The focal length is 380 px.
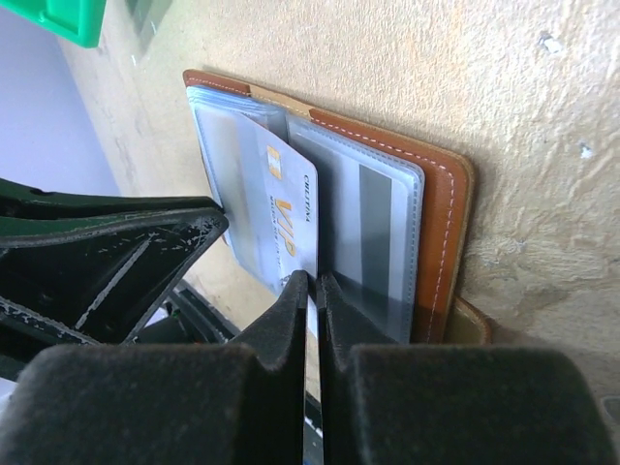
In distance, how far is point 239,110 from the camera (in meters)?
0.144

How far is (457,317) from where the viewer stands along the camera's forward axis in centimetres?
10.8

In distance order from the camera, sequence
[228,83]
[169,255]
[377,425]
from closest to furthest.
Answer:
1. [377,425]
2. [228,83]
3. [169,255]

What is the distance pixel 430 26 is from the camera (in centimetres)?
8.2

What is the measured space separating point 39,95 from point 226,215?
0.585 m

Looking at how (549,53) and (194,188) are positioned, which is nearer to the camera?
(549,53)

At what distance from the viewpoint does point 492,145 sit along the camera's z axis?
0.081 m

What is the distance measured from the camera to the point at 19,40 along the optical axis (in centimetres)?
56.3

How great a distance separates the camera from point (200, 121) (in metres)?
0.177

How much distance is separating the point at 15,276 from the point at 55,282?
1.4cm

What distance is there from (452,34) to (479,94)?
0.045ft

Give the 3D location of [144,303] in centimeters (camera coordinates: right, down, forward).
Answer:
(-8.3, 3.2, 18.2)

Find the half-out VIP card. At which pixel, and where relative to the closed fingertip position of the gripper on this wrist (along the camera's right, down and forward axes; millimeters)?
[286, 207], offset (-10, -27, -9)

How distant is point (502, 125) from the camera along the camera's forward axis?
78 millimetres

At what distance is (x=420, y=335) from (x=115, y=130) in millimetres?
466

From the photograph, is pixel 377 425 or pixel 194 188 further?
pixel 194 188

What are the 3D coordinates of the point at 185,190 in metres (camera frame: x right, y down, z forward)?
(-0.103, -0.037, 0.298)

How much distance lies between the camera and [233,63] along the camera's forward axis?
0.520 ft
